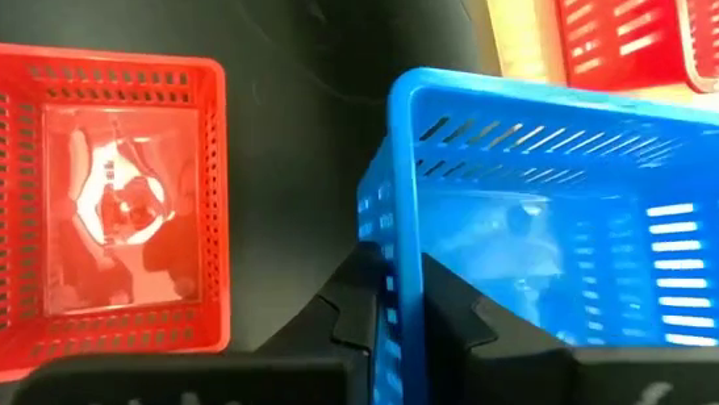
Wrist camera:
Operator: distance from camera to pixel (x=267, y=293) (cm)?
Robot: About 28.5 cm.
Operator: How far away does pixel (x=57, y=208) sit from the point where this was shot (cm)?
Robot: About 24.2 cm.
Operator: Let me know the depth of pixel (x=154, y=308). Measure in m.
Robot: About 0.254 m.
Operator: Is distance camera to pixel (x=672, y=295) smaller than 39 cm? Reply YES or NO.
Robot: YES.
